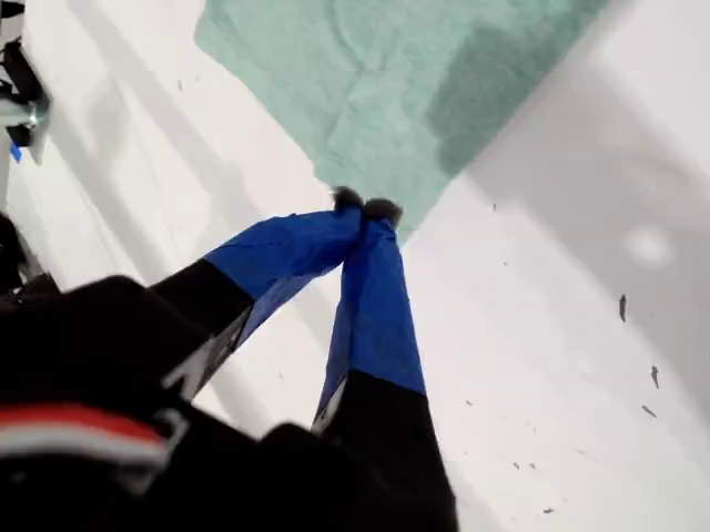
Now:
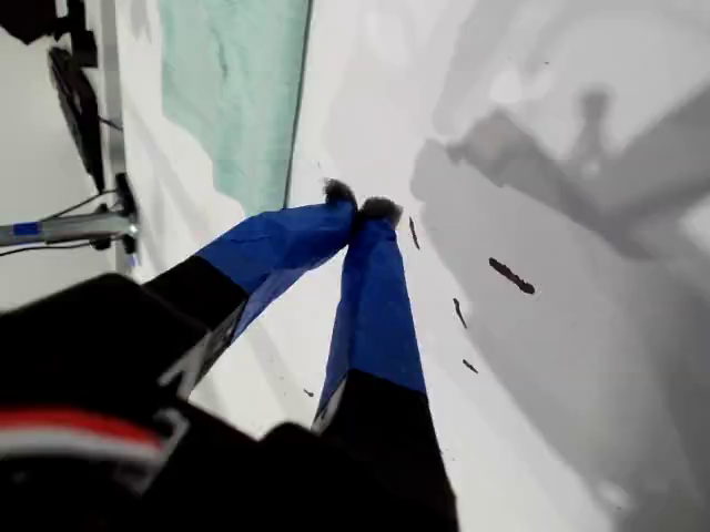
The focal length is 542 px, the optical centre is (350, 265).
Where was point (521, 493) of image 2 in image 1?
[635, 459]
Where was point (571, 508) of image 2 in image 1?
[684, 473]
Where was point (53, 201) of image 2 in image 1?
out of view
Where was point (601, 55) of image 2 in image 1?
out of view
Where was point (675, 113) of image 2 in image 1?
out of view
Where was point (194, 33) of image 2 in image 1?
out of view
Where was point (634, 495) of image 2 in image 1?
out of view
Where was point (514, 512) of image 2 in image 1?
[621, 469]
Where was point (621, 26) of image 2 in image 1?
out of view
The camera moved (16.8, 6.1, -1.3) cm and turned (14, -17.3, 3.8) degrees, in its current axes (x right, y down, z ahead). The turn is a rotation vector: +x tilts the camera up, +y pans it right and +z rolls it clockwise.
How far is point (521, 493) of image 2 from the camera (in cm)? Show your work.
Same point in image 1: (635, 459)
Lens distortion: small
Corrected for the turn = (635, 459) rotated by (-14, 17.3, -3.8) degrees = (992, 677)
Shift in x = 992 - 521 = 471 px
Pixels from centre = 992 - 350 = 642 px
Depth = (focal length · move right - pixels from centre · move ahead) / shift = (542 · 16.8 - 642 · (-1.3)) / 471 = (9105.6 - (-834.6)) / 471 = 9940.2 / 471 = 21.1 cm
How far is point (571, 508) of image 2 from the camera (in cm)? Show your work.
Same point in image 1: (684, 473)
Lens distortion: small
Corrected for the turn = (684, 473) rotated by (-14, 17.3, -3.8) degrees = (1096, 710)
Shift in x = 1096 - 571 = 525 px
Pixels from centre = 1096 - 350 = 746 px
Depth = (focal length · move right - pixels from centre · move ahead) / shift = (542 · 16.8 - 746 · (-1.3)) / 525 = (9105.6 - (-969.8)) / 525 = 10075.4 / 525 = 19.2 cm
